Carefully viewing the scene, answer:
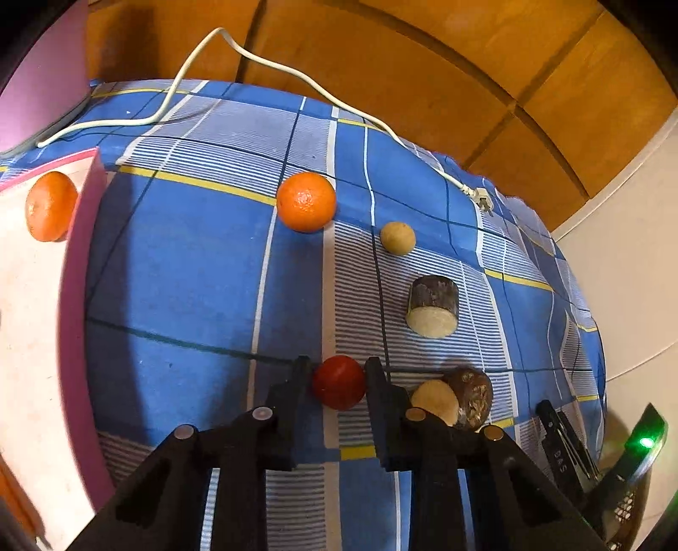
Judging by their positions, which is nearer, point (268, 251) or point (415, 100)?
point (268, 251)

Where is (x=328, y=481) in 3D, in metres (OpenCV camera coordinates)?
(-0.004, 0.090, 0.102)

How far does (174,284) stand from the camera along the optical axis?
0.116m

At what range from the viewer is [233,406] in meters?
0.104

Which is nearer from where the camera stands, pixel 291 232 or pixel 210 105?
pixel 291 232

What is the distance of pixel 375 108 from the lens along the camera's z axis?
0.298 m

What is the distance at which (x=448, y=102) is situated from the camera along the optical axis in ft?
0.907

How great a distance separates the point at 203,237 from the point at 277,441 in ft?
0.391

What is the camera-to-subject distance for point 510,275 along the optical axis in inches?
9.94

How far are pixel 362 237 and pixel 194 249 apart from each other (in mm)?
116

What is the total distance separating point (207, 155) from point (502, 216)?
0.412 m

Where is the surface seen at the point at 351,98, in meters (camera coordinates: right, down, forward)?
(0.019, -0.272, 0.284)

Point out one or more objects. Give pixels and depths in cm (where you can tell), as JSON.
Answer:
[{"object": "pink-rimmed white tray", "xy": [78, 271]}, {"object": "halved brown fruit", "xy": [452, 401], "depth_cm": 12.3}, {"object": "round red fruit", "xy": [339, 382], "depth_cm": 10.9}, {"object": "round orange citrus", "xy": [305, 201], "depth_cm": 14.3}, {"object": "blue plaid bedsheet", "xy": [190, 263], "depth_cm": 12.5}]

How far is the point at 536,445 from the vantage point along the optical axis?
0.165 metres

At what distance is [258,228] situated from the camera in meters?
0.154

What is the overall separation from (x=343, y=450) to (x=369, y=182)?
8.42 inches

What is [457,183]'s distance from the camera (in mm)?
293
